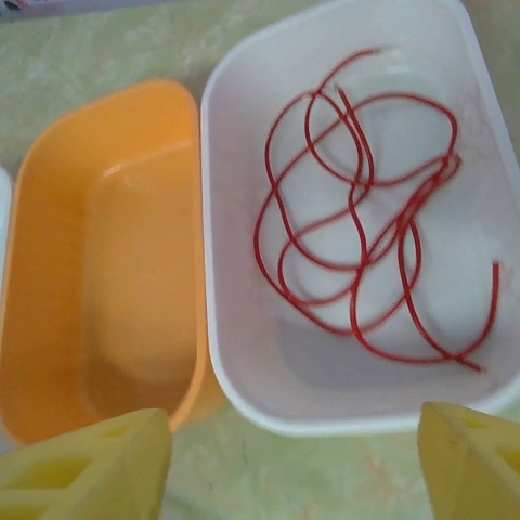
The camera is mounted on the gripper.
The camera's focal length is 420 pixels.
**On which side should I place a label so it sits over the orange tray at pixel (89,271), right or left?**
Left

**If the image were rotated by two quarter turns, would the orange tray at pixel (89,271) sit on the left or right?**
Right

